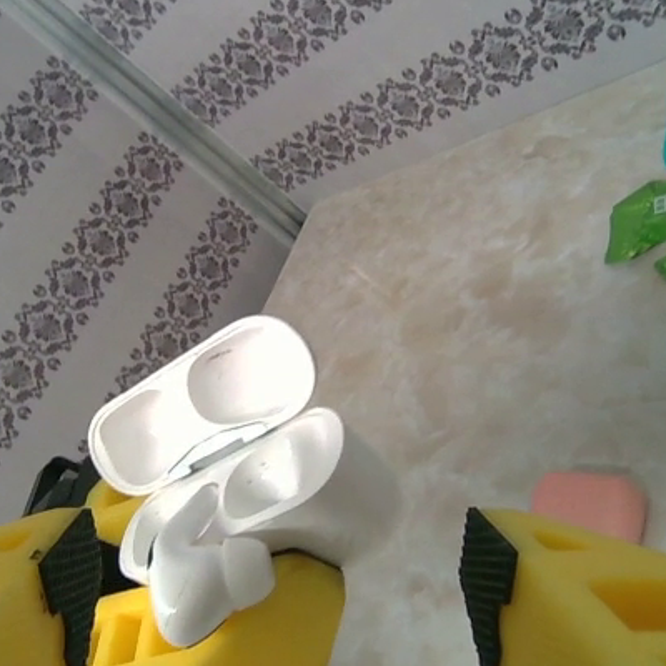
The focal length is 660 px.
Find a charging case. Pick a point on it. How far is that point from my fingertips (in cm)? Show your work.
Where the fingertips would meet: at (282, 540), depth ≈ 9.3 cm
Charging case: at (223, 418), depth ≈ 13.6 cm
Forward = object depth - fingertip depth = 13.6 - 9.3 = 4.3 cm
Right of the fingertips ≈ -1.2 cm
Down from the fingertips ≈ -0.9 cm
Distance = √(forward² + right² + down²) = √(4.3² + (-1.2)² + (-0.9)²) = 4.6 cm
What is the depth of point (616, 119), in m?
0.527
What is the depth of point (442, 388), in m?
0.498
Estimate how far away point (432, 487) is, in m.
0.449
